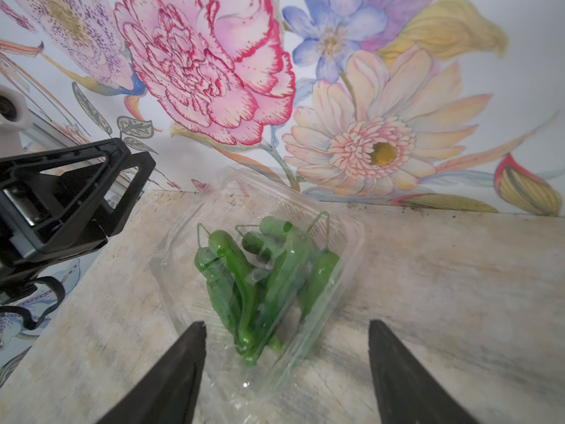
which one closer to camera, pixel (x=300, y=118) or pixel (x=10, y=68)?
pixel (x=300, y=118)
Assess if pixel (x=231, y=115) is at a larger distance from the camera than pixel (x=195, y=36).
yes
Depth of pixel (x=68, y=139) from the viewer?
~44.0 cm
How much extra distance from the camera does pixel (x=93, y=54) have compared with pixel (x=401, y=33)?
~11.3 cm
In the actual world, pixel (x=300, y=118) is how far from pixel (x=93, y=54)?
~21.1 cm
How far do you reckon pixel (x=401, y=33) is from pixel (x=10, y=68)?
~48.5 cm
